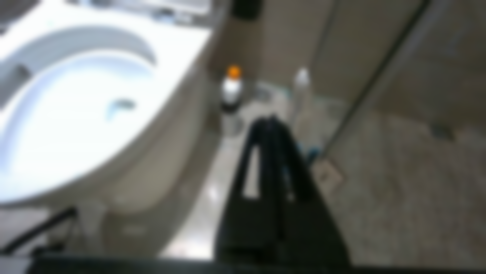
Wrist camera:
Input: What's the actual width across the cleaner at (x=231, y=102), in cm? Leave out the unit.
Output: 6
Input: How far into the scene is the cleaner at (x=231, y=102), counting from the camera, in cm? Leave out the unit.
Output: 77
